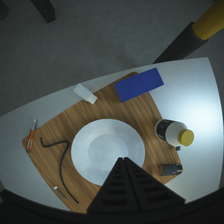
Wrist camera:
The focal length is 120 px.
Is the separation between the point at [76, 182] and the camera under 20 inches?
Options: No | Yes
Yes
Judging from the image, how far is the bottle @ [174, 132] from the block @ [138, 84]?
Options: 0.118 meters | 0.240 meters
0.118 meters
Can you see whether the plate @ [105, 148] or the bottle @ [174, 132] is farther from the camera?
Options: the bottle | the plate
the plate
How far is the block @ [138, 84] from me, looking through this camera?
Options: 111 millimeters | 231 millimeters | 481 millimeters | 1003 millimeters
231 millimeters
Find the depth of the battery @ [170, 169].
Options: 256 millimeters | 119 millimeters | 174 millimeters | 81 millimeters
256 millimeters
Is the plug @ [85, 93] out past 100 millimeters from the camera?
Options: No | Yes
Yes
